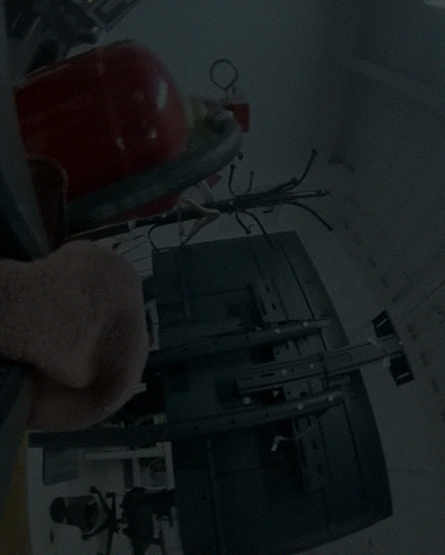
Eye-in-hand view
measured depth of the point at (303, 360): 69 centimetres
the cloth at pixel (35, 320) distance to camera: 7 centimetres
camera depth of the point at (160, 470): 239 centimetres
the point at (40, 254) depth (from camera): 8 centimetres
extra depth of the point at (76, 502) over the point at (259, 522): 46 centimetres
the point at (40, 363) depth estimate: 7 centimetres
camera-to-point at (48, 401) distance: 8 centimetres
